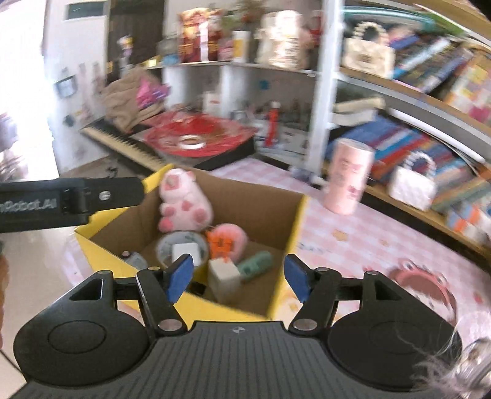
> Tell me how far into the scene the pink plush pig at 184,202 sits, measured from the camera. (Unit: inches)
13.7 inches.
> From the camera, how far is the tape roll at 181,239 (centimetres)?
35.6 centimetres.
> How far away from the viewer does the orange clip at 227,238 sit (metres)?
0.311 metres.
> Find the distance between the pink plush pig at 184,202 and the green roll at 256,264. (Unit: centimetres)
14.7 centimetres.
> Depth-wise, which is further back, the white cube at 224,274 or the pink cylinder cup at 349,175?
The pink cylinder cup.
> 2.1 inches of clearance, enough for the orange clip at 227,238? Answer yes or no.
Yes.
